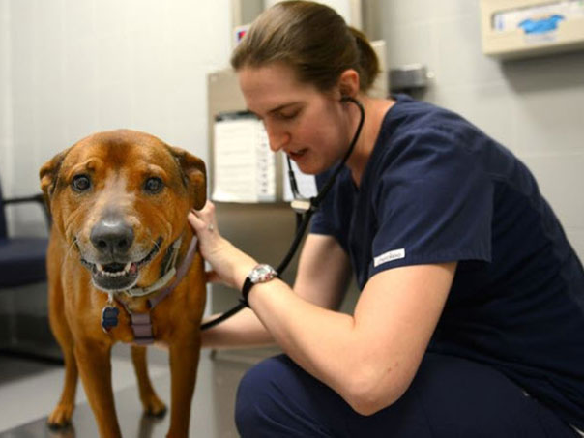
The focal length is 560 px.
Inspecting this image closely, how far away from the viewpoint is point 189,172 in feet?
3.26

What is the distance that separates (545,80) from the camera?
1.76m

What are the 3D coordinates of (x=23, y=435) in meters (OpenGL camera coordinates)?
(-0.73, -0.59, -1.54)

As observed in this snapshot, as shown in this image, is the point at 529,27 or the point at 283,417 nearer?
the point at 283,417

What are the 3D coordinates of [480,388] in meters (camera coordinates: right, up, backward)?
(0.32, -0.29, -0.96)

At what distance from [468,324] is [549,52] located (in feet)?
3.58

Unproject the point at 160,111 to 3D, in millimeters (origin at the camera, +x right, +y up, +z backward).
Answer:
(-505, 411, -2158)

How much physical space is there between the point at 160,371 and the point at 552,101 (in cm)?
147

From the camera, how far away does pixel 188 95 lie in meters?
2.23

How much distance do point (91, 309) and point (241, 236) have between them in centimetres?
81

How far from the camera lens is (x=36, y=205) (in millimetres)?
2714

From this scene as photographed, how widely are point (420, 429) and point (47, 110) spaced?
181 centimetres

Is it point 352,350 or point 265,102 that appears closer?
point 352,350

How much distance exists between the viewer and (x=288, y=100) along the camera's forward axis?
1002 millimetres

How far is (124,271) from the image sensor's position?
2.61ft

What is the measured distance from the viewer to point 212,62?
226 cm

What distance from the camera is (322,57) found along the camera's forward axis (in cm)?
100

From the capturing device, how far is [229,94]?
203 cm

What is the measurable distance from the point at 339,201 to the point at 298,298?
0.37 m

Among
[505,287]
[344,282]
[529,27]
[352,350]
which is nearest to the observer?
[352,350]

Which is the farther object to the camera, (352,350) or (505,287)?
(505,287)

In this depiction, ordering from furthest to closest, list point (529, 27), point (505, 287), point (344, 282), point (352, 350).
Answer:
1. point (529, 27)
2. point (344, 282)
3. point (505, 287)
4. point (352, 350)

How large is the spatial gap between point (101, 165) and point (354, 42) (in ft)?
1.77
